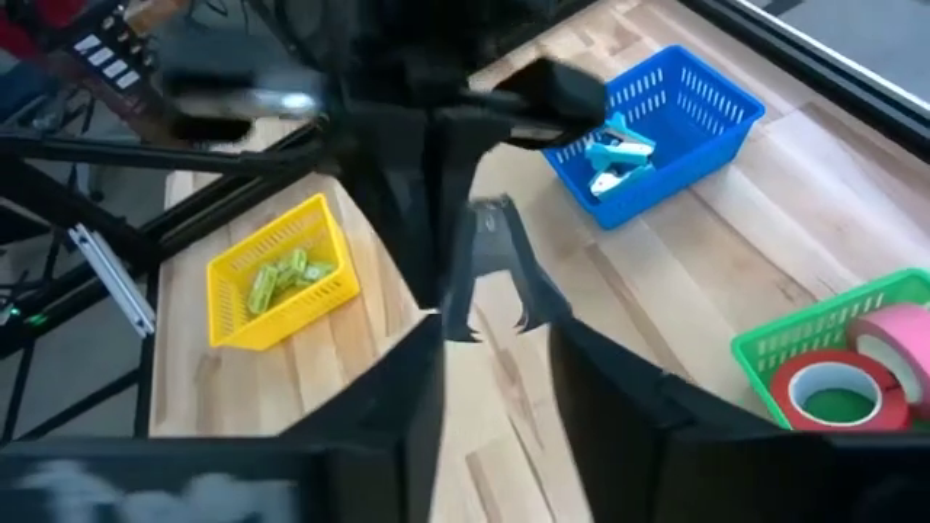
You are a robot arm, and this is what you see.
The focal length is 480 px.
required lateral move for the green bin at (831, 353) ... right
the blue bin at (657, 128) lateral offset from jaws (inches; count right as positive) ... 6.8
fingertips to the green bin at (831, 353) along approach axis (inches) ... 5.8
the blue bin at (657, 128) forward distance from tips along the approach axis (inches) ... 14.5
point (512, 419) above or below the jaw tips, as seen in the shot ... below
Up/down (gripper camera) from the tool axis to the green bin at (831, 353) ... down
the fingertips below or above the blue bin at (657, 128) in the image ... below
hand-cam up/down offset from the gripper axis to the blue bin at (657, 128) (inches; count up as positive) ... 0.6
